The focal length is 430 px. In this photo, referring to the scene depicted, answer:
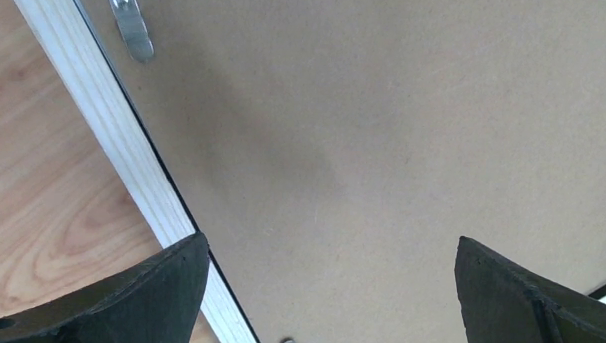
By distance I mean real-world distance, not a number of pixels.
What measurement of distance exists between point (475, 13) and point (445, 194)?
3.60 inches

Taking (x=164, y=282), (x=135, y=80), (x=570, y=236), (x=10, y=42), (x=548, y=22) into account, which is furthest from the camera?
(x=570, y=236)

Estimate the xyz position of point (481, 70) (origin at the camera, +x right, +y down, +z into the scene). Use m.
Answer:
(0.087, -0.049, 0.207)

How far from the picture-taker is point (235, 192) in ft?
0.623

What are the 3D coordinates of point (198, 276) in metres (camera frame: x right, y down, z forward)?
(-0.033, 0.034, 0.140)

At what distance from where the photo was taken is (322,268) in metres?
0.221

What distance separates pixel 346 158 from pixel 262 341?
10.5cm

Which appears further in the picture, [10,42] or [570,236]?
[570,236]

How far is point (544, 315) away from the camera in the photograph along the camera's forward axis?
8.3 centimetres

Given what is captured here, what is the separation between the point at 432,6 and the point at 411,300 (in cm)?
16.1

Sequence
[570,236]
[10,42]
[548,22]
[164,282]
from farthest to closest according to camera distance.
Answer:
[570,236] → [548,22] → [10,42] → [164,282]

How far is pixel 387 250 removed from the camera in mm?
231

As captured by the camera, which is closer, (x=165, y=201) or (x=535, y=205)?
(x=165, y=201)

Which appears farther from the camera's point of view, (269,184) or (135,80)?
(269,184)

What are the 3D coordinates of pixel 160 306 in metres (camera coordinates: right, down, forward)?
(-0.036, 0.034, 0.110)

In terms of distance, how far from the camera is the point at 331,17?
0.580 feet

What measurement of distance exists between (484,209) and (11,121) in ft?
0.777

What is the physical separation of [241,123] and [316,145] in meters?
0.035

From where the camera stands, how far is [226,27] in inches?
6.51

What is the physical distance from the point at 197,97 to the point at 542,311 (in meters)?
0.138

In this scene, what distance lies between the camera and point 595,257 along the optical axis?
0.966ft

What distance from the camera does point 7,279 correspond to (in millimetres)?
208

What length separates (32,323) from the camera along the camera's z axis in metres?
0.077
